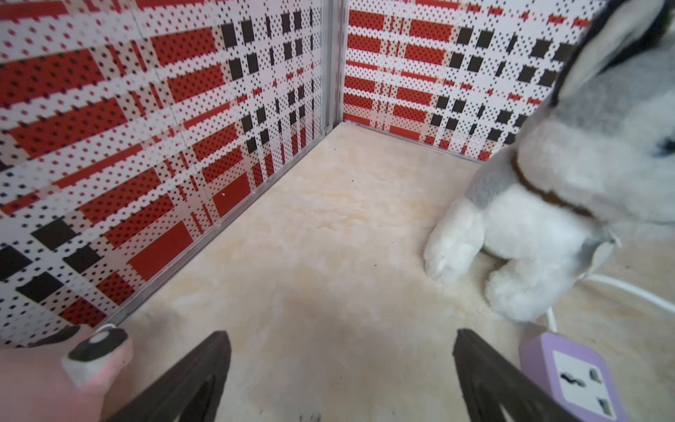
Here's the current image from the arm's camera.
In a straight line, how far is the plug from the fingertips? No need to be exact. approx. 22 cm
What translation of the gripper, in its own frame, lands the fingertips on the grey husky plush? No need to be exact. 15 cm to the right, 3 cm up, 8 cm forward
